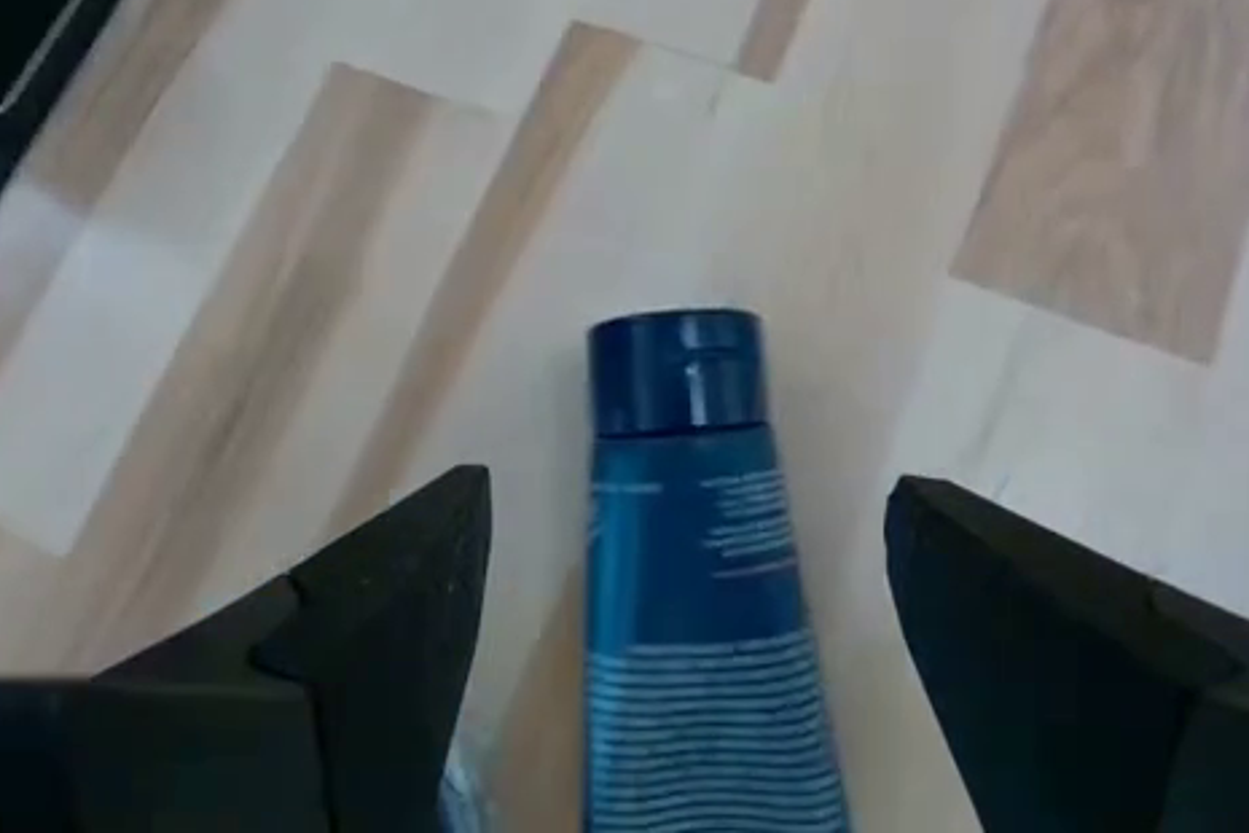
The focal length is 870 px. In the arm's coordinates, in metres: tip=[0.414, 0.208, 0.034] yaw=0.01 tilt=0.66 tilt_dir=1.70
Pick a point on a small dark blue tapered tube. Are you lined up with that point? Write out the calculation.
Small dark blue tapered tube: at (691, 538)
Spot straight below the gripper: (689, 516)
Error right in the picture ≈ 0.000 m
Error up in the picture ≈ -0.003 m
Picture right, in the arm's axes = (cos(yaw), sin(yaw)) = (cos(0.01), sin(0.01)) = (1.000, 0.010)
Picture up, in the arm's axes = (-sin(yaw), cos(yaw)) = (-0.010, 1.000)
Move = error right × picture right + error up × picture up = 0.000 × (1.000, 0.010) + (-0.003) × (-0.010, 1.000) = (0.000, -0.003) m
Target = tip + move = (0.414, 0.208) + (0.000, -0.003) = (0.414, 0.205) m
Distance to move = √(0.000² + (-0.003)²) = 0.003 m
Lined up (within 0.02 m)? 0.003 < 0.02, so yes
